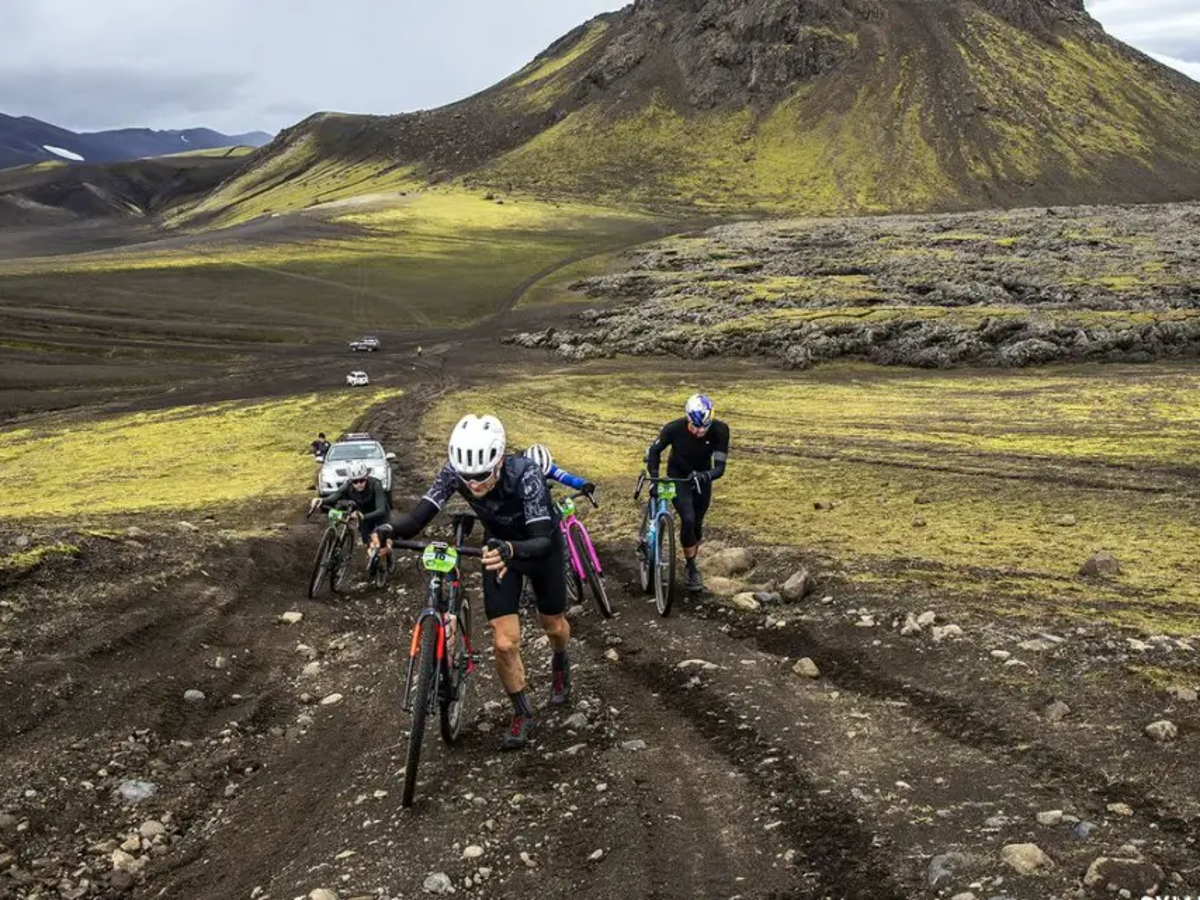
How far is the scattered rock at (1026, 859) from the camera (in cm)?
634.4
